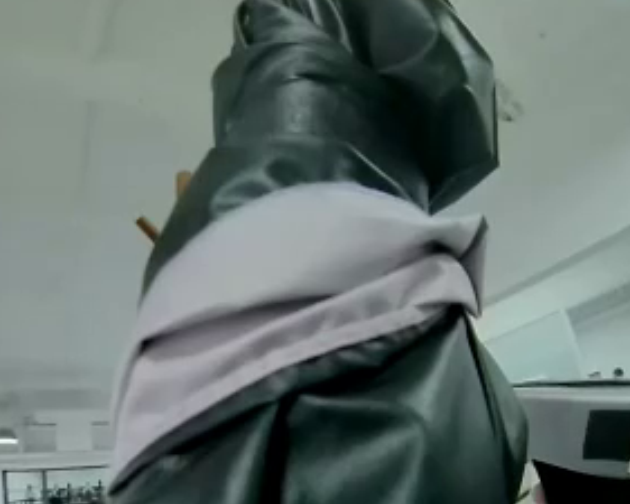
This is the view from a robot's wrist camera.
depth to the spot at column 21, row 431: 4.34 m
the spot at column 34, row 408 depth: 4.52 m
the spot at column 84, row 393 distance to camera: 5.05 m
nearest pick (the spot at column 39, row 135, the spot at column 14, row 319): The spot at column 39, row 135
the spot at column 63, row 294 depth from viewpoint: 3.63 m
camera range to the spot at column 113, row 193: 2.88 m
